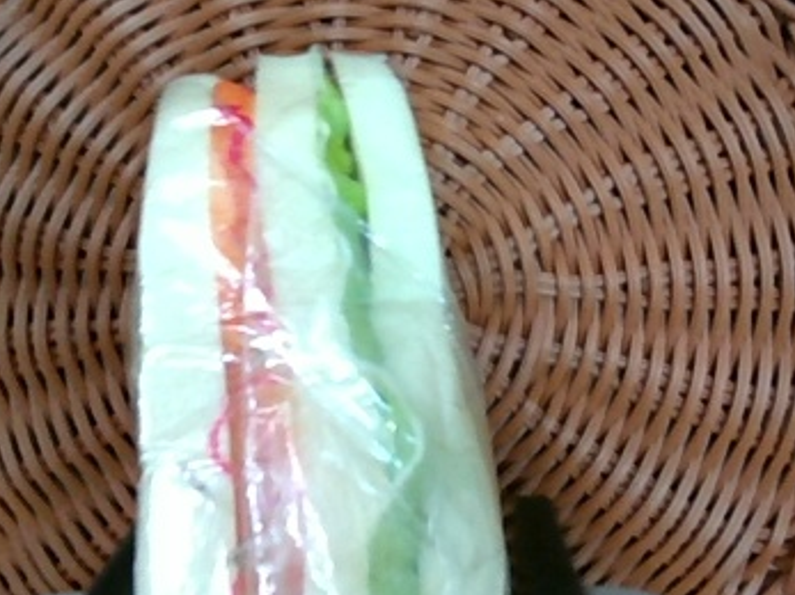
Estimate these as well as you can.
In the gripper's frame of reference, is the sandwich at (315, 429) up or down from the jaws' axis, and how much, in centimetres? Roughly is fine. up 3 centimeters
